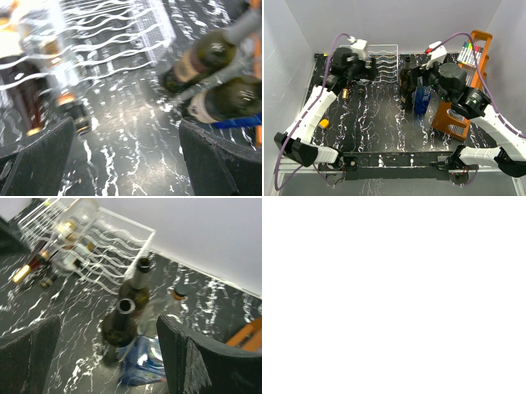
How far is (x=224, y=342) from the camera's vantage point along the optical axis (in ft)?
1.908

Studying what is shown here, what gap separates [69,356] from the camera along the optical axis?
1.611 ft

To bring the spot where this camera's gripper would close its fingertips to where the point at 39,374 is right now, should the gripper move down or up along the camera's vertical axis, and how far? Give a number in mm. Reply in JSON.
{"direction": "down", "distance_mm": 30}

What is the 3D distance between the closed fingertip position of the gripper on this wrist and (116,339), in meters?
0.207

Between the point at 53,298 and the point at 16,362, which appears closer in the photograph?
the point at 16,362

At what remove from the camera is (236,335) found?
1.862ft

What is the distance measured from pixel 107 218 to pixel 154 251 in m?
0.229

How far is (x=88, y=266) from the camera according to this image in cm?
64.4

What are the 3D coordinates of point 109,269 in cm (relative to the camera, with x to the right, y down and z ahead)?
(-8.0, -9.7, 65.2)

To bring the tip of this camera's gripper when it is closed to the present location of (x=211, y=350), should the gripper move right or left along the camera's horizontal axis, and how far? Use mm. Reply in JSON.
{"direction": "right", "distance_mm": 52}

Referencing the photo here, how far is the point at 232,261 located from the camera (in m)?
0.647

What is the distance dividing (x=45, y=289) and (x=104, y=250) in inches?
10.53

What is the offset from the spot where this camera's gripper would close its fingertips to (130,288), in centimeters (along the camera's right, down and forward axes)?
(1.8, -3.5, 23.0)

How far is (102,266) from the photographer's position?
654 millimetres

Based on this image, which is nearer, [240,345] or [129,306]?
[129,306]

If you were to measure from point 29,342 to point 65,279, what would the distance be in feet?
1.815

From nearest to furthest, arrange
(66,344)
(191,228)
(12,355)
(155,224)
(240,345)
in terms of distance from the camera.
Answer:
(12,355), (66,344), (240,345), (191,228), (155,224)

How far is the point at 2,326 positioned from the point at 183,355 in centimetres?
58.1

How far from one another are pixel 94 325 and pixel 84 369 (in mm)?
131

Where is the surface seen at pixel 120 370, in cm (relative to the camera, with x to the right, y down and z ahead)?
(-3.1, 21.1, 49.3)

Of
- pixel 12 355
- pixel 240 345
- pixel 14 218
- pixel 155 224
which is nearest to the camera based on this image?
pixel 12 355

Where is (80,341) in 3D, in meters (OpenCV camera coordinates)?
(-0.151, 0.137, 0.515)

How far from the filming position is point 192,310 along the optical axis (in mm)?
621

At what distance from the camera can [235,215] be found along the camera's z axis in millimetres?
536

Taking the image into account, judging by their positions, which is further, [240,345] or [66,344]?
[240,345]

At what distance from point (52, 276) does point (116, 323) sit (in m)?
0.331

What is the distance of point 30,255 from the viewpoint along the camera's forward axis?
0.635m
